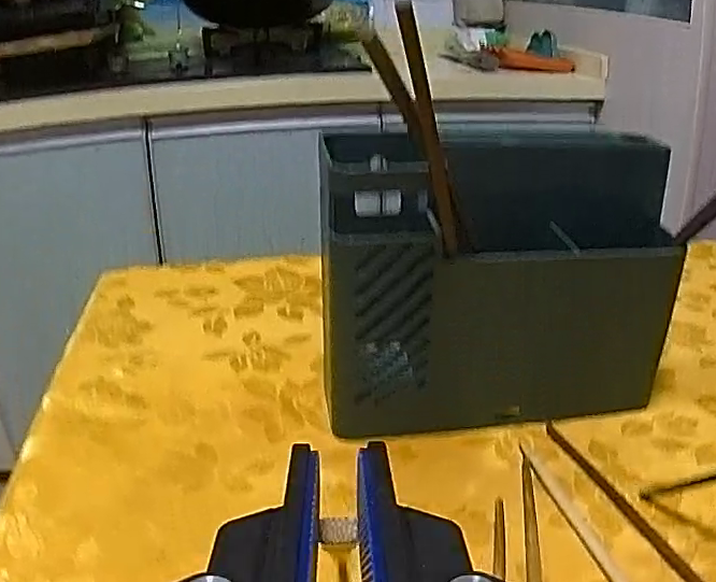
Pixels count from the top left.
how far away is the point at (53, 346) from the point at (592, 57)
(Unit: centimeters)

Somewhere around 107.2 centimeters.

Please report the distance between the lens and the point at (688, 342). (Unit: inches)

Around 18.8 inches.

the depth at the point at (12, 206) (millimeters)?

Somewhere near 957 millimeters.

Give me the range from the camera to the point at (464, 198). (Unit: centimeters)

I'd estimate 36.4 centimeters.

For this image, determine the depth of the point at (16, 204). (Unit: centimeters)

95.6 centimeters or so.

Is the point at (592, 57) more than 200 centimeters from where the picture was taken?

No.

